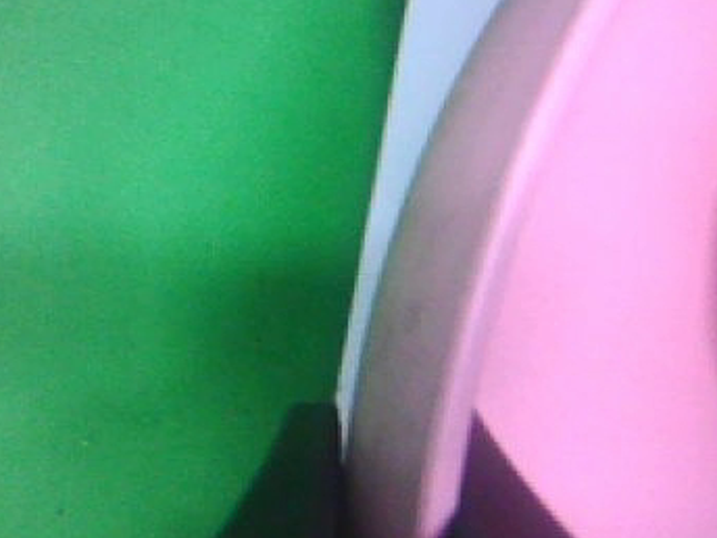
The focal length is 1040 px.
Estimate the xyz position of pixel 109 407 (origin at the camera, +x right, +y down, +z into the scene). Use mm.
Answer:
(-41, 23, 173)

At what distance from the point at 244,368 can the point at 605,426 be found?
0.068 m

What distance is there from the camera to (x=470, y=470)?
9.5cm

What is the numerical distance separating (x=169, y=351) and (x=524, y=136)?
104 mm

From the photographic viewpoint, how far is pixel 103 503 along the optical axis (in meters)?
0.176

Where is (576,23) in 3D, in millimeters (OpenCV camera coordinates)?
(18, -21, 87)

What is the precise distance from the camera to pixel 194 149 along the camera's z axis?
0.559 ft

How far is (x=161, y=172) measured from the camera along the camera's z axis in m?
0.168

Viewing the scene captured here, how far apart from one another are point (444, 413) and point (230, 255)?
97 millimetres

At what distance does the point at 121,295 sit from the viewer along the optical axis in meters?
0.170

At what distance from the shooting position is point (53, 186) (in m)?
0.160

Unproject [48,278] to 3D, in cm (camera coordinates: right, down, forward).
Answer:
(-4.8, 0.1, 16.3)

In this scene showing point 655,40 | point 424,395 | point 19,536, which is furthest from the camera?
point 19,536

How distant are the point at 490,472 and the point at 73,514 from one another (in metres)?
0.100

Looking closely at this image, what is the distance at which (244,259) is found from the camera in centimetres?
18.0

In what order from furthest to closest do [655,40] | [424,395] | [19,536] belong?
1. [19,536]
2. [655,40]
3. [424,395]

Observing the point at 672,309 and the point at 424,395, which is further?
the point at 672,309

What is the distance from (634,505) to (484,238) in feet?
0.251

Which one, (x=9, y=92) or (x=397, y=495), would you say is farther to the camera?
(x=9, y=92)

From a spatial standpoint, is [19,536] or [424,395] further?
[19,536]

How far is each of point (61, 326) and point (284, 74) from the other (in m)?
0.055

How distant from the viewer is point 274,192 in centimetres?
18.1

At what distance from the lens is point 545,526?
3.49 inches
